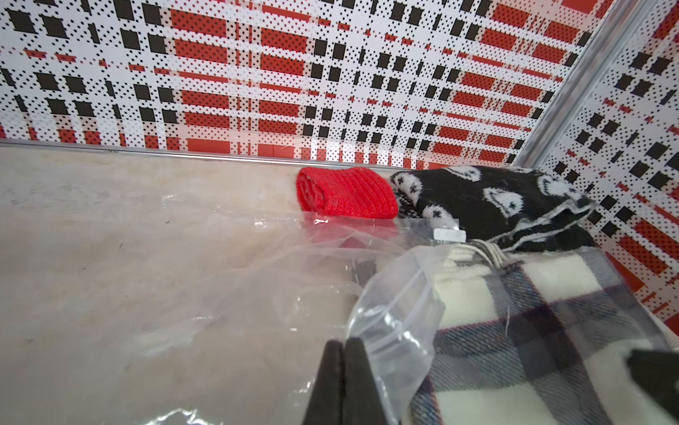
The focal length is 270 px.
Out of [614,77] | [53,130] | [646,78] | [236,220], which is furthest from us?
[614,77]

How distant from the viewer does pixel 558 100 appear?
55.1 cm

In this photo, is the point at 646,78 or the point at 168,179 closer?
the point at 168,179

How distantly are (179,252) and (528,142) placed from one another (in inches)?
27.74

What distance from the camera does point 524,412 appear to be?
0.677 ft

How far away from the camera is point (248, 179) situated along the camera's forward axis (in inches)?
16.30

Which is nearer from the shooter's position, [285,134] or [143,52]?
[143,52]

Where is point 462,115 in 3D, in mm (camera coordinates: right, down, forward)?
(253, -187, 549)

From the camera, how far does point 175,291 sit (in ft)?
0.870

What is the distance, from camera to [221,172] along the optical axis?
41.1 cm

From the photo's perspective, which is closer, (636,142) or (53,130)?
(53,130)

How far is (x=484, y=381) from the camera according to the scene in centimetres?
21.3

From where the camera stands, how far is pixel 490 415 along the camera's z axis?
19.8cm

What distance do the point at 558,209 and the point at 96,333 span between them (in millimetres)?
562

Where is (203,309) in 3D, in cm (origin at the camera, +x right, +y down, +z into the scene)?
(-12.6, 8.4, 25.8)

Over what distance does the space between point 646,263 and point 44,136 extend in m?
0.980

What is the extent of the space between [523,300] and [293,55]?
425mm

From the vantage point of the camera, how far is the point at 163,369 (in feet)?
0.715

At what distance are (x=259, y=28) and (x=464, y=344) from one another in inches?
17.39

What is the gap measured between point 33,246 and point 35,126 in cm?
24.9

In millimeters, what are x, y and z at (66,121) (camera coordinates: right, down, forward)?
(-411, -129, 406)

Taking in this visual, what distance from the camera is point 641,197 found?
46.0 centimetres

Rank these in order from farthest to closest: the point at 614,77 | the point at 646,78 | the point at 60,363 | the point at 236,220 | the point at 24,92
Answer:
the point at 614,77 → the point at 646,78 → the point at 24,92 → the point at 236,220 → the point at 60,363
